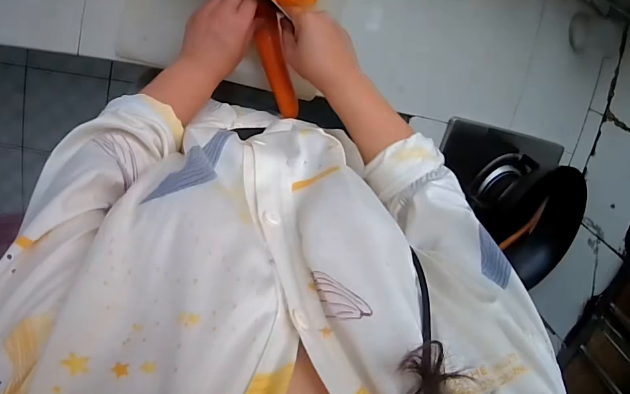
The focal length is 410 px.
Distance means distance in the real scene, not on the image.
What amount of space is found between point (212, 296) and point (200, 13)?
0.35 m

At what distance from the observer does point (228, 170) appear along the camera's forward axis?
1.130 ft

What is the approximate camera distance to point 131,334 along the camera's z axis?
193mm

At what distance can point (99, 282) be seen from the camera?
19.6 cm

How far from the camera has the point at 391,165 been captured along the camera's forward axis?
0.41m

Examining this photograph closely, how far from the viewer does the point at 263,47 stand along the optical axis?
496 mm

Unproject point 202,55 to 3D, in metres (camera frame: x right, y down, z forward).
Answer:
(-0.120, -0.153, 0.415)

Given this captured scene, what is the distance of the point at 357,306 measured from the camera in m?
0.26

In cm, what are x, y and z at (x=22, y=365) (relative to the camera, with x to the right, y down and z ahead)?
(-13.5, 9.1, 15.4)

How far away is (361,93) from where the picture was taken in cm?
43.8

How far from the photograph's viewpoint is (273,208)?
0.33 metres

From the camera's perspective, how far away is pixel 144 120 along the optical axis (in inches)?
12.73

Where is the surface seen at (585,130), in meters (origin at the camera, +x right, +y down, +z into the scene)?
(0.680, -0.124, 0.856)
